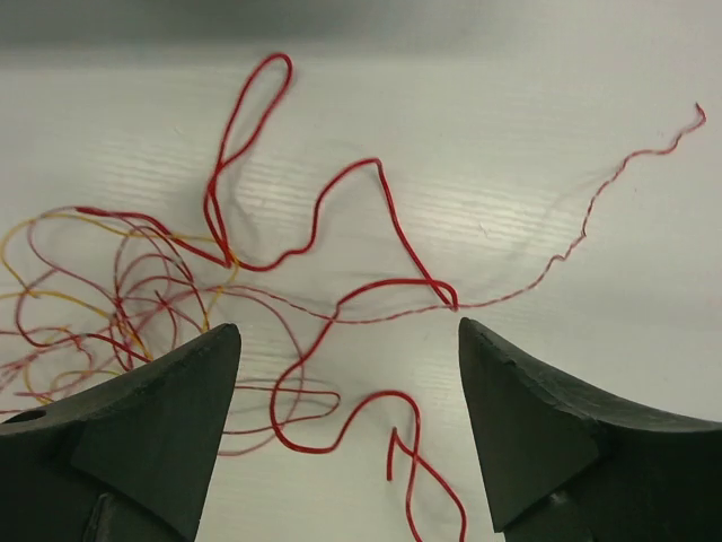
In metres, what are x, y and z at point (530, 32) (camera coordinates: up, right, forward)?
(0.130, 0.090, 0.237)

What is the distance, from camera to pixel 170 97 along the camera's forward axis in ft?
0.763

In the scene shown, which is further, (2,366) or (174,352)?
(2,366)

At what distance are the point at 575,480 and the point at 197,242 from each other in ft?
0.711

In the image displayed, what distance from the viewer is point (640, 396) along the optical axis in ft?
0.852

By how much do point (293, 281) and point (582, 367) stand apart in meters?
0.173

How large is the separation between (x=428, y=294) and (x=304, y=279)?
0.226 ft

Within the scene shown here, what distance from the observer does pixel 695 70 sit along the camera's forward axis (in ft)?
0.796

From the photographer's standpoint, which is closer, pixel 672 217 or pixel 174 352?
pixel 174 352

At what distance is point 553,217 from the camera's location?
0.811 feet

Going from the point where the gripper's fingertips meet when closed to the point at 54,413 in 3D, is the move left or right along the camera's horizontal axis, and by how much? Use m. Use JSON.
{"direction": "left", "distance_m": 0.048}

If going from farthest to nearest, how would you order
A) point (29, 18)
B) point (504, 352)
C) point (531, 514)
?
1. point (29, 18)
2. point (504, 352)
3. point (531, 514)

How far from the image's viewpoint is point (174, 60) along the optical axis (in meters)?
0.231

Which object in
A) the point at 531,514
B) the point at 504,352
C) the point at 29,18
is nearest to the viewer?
the point at 531,514

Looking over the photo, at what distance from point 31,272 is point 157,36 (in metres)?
0.142

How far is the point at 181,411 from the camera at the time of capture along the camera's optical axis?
0.101m

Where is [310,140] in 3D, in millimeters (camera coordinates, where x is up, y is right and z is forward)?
(71, -28, 238)

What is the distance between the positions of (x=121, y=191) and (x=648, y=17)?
0.980 ft

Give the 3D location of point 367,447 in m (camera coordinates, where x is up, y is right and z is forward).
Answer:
(-0.100, 0.002, 0.255)

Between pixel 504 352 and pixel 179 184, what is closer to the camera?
pixel 504 352

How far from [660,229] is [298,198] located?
20.4 cm

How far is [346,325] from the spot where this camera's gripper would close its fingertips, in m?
0.099

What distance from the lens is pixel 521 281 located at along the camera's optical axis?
9.84 inches

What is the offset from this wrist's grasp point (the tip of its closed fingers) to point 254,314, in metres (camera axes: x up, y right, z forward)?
(-0.003, -0.055, 0.096)

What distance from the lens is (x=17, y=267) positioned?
0.778ft

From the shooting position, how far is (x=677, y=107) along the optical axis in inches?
9.61

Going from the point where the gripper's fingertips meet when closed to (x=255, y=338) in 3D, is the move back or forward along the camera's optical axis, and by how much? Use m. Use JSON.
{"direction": "forward", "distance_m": 0.097}
